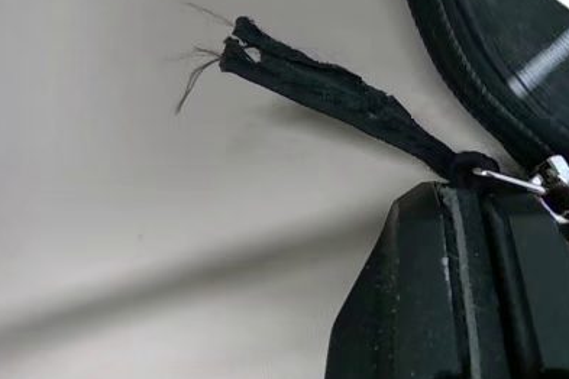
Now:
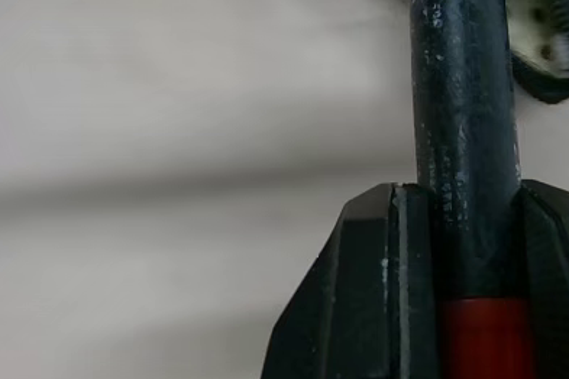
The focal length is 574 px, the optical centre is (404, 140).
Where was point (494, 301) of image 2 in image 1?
moved
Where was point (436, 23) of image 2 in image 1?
moved
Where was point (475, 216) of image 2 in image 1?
moved
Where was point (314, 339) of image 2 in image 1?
on the gripper
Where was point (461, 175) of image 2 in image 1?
moved
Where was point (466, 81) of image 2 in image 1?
moved
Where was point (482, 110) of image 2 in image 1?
moved
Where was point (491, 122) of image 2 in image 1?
moved
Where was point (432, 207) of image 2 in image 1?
on the gripper
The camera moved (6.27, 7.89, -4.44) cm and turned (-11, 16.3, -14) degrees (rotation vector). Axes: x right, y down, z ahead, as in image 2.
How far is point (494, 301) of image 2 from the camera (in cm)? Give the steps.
Match in image 1: it moved, so can't triangulate
Estimated depth ≈ 7.9 cm
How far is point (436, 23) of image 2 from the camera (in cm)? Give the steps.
Match in image 1: it moved, so can't triangulate
Estimated depth ≈ 10.1 cm
